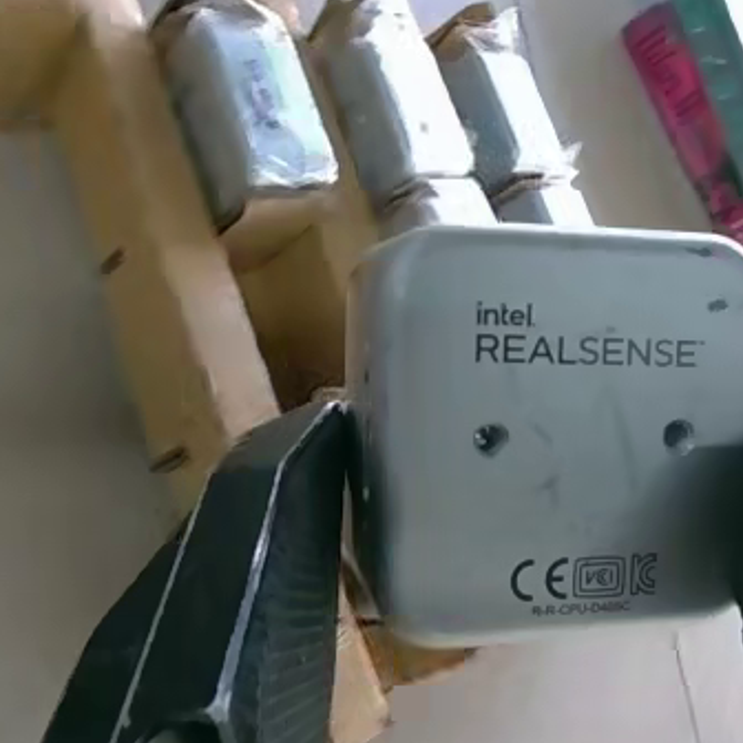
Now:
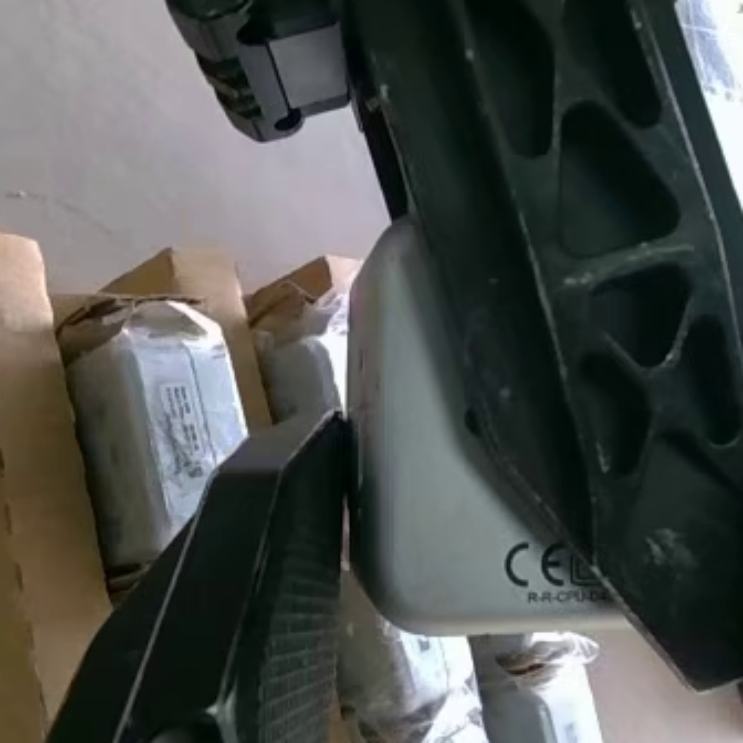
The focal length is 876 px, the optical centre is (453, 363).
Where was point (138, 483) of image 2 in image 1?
[228, 135]
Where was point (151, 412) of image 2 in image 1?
[230, 76]
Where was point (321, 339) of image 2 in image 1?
[369, 36]
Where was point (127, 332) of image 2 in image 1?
[203, 13]
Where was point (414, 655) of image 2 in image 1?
hidden
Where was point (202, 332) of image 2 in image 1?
[266, 20]
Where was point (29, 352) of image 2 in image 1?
[129, 43]
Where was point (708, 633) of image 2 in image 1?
moved
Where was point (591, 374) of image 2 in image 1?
moved
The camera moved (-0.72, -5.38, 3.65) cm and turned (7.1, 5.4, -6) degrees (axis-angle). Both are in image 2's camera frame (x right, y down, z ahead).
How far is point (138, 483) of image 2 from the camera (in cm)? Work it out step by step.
Match in image 1: (228, 135)
Lens distortion: small
Corrected for the turn = (228, 135) rotated by (-7.1, -5.4, 6) degrees = (165, 217)
Shift in y = 217 - 483 = -266 px
Pixels from centre = 217 - 363 = -146 px
Depth = (focal length * move down - pixels from centre * move ahead) / shift = (876 * (-5.38) - (-146) * 3.65) / (-266) = (-4712.88 - (-532.9)) / (-266) = -4179.98 / (-266) = 15.7 cm
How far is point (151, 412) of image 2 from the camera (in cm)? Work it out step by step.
Match in image 1: (230, 76)
Lens distortion: small
Corrected for the turn = (230, 76) rotated by (-7.1, -5.4, 6) degrees = (175, 160)
Shift in y = 160 - 412 = -252 px
Pixels from centre = 160 - 363 = -203 px
Depth = (focal length * move down - pixels from centre * move ahead) / shift = (876 * (-5.38) - (-203) * 3.65) / (-252) = (-4712.88 - (-740.95)) / (-252) = -3971.93 / (-252) = 15.8 cm
